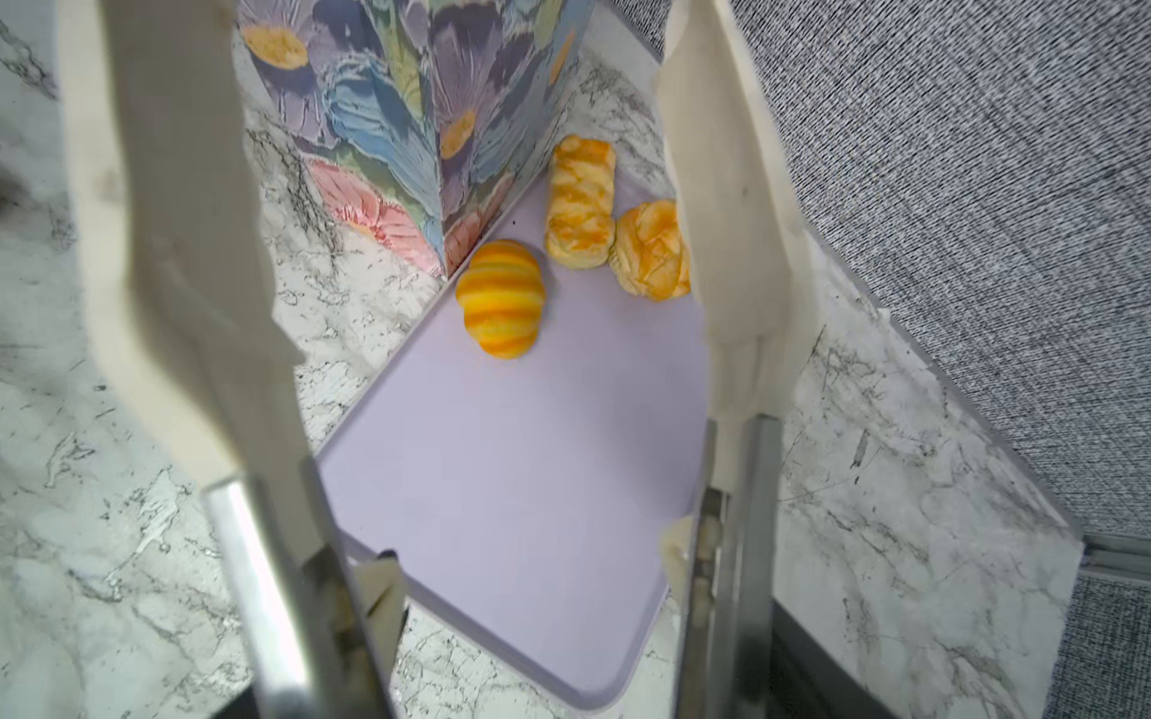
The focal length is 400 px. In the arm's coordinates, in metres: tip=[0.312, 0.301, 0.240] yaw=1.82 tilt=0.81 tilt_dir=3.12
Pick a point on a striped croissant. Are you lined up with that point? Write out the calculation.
Striped croissant: pixel (501, 283)
Spot straight below the gripper: (472, 511)
Gap right in the image ≈ 0.008 m
Gap up in the image ≈ 0.151 m
Image right, in the arm's axes = (cos(yaw), sin(yaw)) = (cos(1.82), sin(1.82)) = (-0.247, 0.969)
Image up, in the arm's axes = (-sin(yaw), cos(yaw)) = (-0.969, -0.247)
Move = gap right * image right + gap up * image up = 0.008 * (-0.247, 0.969) + 0.151 * (-0.969, -0.247) = (-0.148, -0.030) m
Target = tip + move = (0.312, 0.301) + (-0.148, -0.030) = (0.164, 0.271) m
Distance to move = sqrt((-0.148)^2 + (-0.030)^2) = 0.151 m
Lined up (within 0.02 m)? 0.151 >= 0.02, so no
